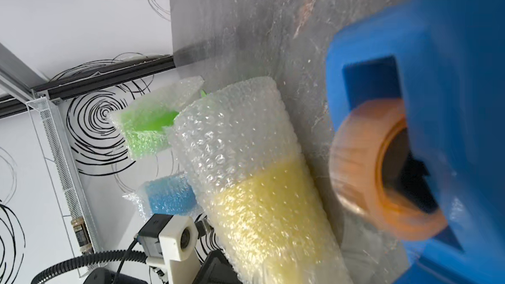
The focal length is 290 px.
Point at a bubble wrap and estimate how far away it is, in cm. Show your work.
Location: (231, 136)
Edge pixels: (235, 269), (331, 231)
Size in the image = √((331 − 235)² + (269 − 231)²) = 103 px
Physical size ≈ 8.7 cm
Depth = focal length × physical size ÷ size in the image = 290 × 8.7 ÷ 103 = 24.5 cm
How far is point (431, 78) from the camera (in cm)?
6.9
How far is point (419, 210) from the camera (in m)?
0.09
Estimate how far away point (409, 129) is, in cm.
7.8
